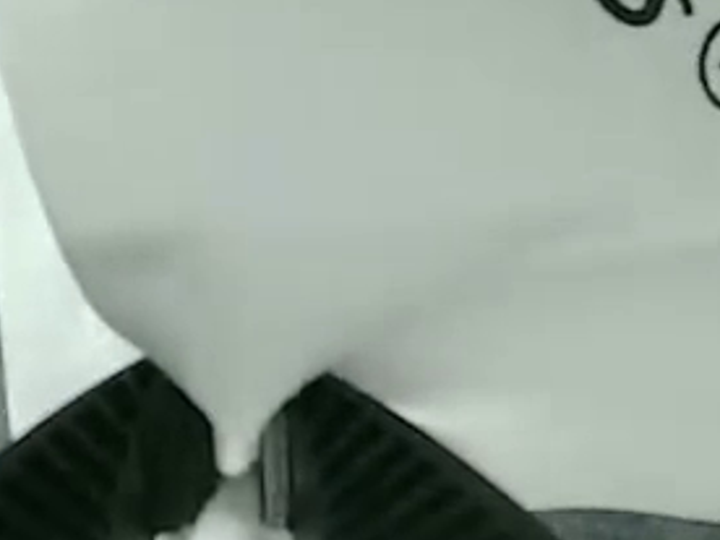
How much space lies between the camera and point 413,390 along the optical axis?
14.6 cm

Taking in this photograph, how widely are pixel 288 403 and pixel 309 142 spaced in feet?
0.097

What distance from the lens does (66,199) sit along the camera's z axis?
136 millimetres

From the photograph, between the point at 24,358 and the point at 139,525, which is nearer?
the point at 139,525

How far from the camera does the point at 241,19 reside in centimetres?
12.7

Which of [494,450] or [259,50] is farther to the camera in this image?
[494,450]

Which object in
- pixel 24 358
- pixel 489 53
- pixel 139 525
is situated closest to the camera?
pixel 139 525

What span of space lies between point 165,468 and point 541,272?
0.052 m

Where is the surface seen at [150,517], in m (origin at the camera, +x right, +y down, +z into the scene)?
(-0.020, 0.024, 0.114)

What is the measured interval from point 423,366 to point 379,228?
0.019m

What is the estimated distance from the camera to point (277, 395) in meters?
0.132

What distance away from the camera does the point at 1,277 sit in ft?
0.484

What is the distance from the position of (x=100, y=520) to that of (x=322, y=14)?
59mm

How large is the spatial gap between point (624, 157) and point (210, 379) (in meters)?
0.055

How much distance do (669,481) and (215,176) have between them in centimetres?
7.2

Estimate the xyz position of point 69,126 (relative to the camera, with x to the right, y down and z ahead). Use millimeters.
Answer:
(-33, -16, 132)

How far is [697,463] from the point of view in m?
0.156

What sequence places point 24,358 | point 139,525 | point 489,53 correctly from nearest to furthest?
point 139,525 < point 489,53 < point 24,358

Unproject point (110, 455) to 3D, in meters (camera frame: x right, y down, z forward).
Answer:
(-0.024, 0.017, 0.112)

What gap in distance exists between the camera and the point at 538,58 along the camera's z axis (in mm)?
133

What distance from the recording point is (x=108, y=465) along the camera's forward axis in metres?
0.110

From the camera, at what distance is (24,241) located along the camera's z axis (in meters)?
0.142
